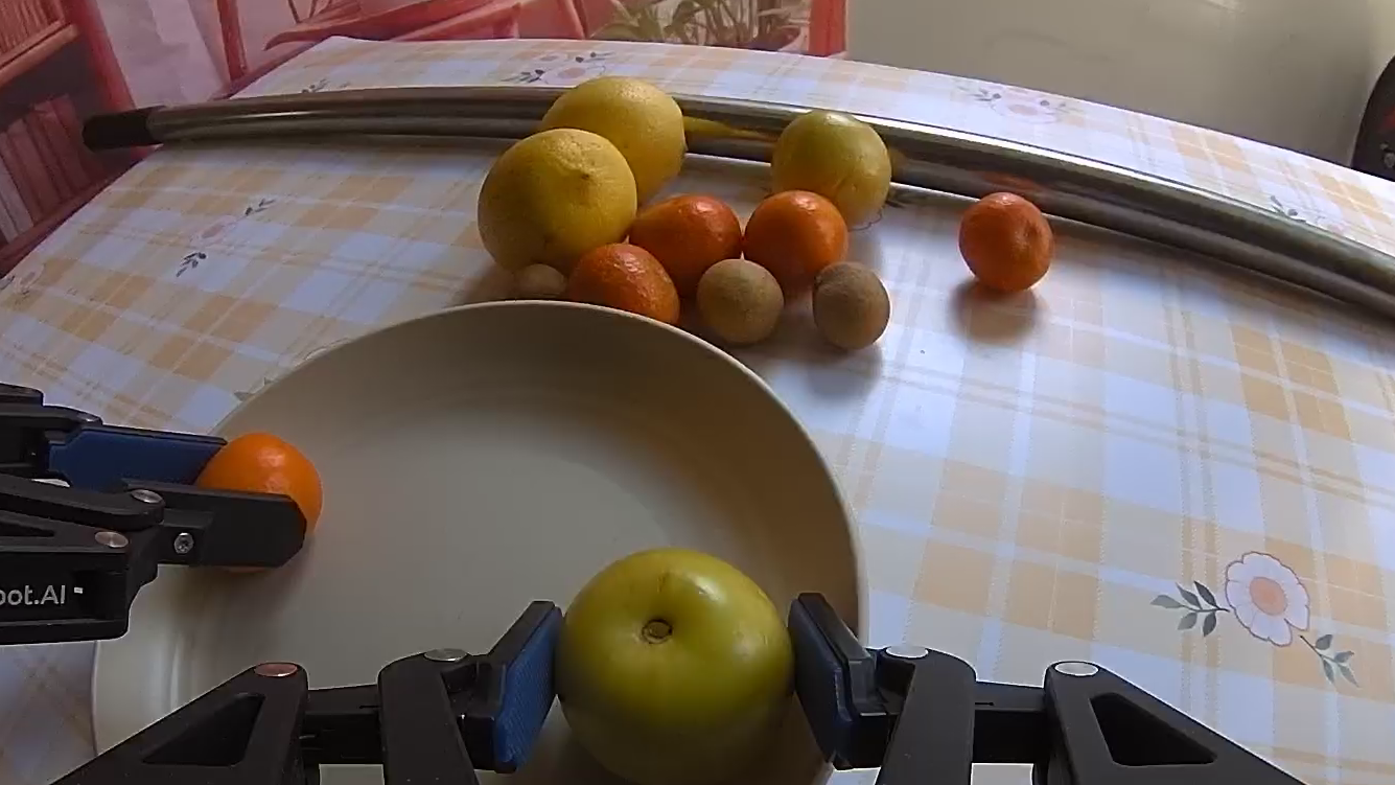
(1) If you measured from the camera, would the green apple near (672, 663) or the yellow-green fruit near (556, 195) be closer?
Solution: the green apple
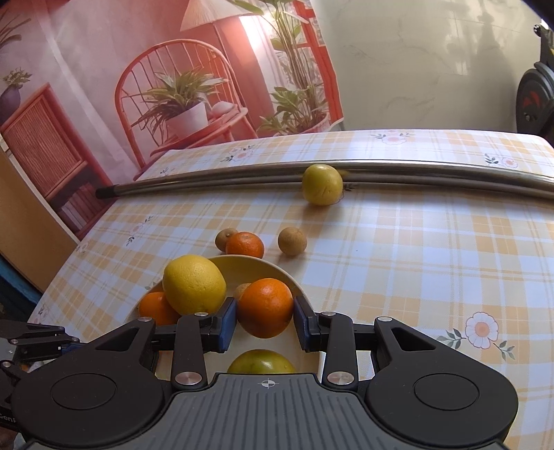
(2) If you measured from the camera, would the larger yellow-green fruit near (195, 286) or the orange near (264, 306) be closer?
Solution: the orange
